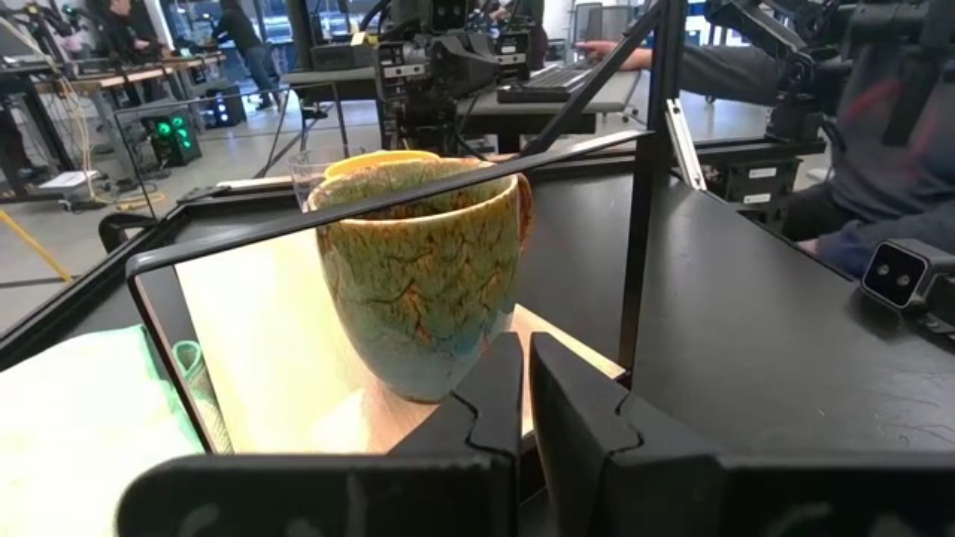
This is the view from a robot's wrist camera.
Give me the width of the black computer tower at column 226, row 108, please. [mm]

343 mm

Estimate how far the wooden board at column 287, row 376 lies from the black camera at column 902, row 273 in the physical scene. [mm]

459 mm

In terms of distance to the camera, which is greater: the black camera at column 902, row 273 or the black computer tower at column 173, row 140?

the black computer tower

